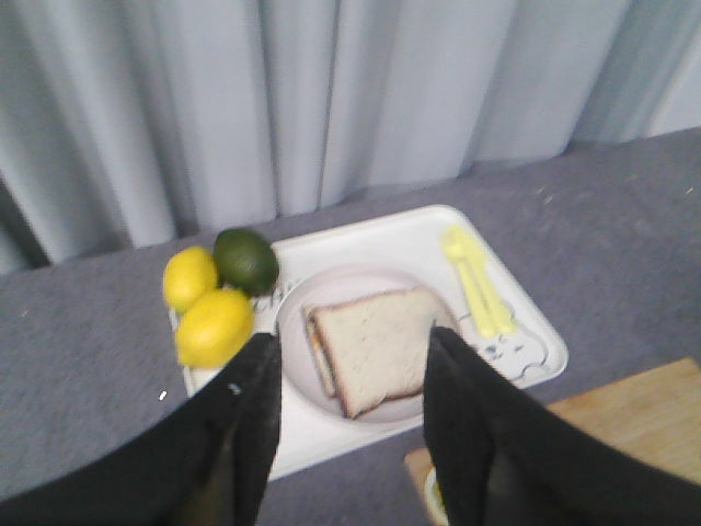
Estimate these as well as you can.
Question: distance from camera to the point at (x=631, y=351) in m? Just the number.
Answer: 0.58

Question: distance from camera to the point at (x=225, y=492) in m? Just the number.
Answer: 0.08

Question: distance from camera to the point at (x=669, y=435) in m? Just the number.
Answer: 0.50

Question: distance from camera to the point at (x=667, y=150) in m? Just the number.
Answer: 0.83

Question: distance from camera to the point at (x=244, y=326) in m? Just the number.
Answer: 0.52

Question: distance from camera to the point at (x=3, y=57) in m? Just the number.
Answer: 0.46

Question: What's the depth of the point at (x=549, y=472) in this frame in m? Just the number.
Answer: 0.06

